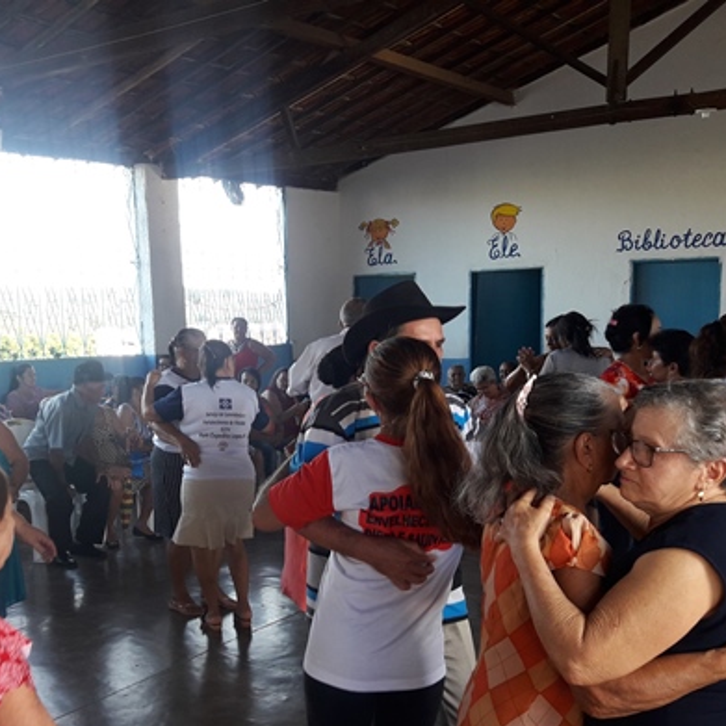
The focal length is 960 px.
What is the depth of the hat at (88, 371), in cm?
640.0
